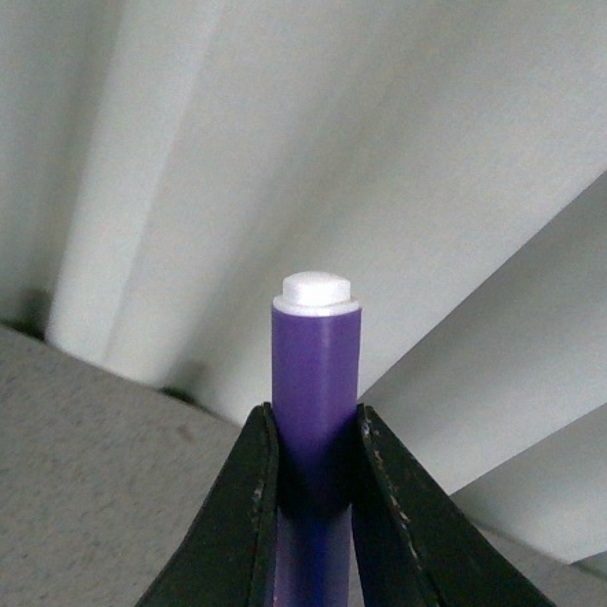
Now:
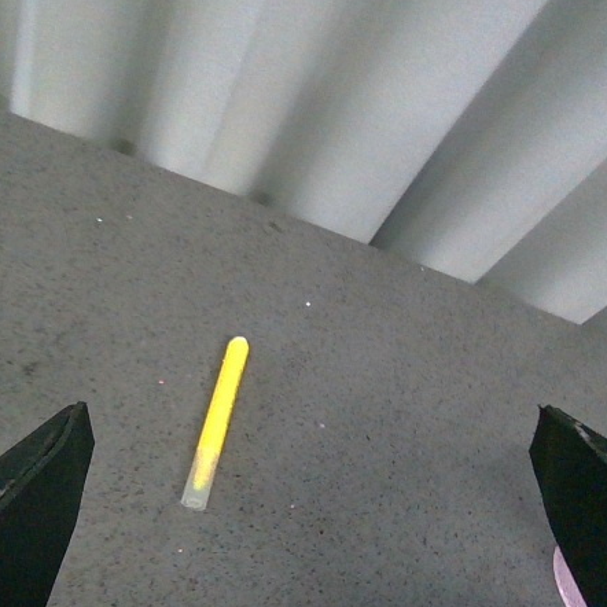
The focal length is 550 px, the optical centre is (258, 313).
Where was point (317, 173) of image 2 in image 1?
[244, 372]
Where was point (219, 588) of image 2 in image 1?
out of view
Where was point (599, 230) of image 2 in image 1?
[603, 467]
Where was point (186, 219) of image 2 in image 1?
[66, 424]
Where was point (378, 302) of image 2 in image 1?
hidden
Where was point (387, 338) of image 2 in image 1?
hidden
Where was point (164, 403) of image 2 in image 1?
out of view
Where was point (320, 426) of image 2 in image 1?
out of view
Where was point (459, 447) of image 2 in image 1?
out of view
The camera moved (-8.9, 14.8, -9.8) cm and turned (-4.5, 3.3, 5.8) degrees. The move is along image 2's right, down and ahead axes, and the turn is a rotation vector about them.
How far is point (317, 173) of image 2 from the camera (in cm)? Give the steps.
Match in image 1: (244, 372)
Lens distortion: small
Corrected for the turn = (244, 372) rotated by (4.5, -3.3, -5.8) degrees = (216, 331)
Shift in y = 331 - 173 = 158 px
Pixels from centre = 331 - 313 = 18 px
Depth = (focal length * move down - pixels from centre * move ahead) / shift = (550 * 14.8 - 18 * (-9.8)) / 158 = (8140 - (-176.4)) / 158 = 8316.4 / 158 = 52.6 cm
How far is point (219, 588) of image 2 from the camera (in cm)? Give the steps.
Match in image 1: out of view, so can't triangulate
Depth by eye ≈ 30.8 cm
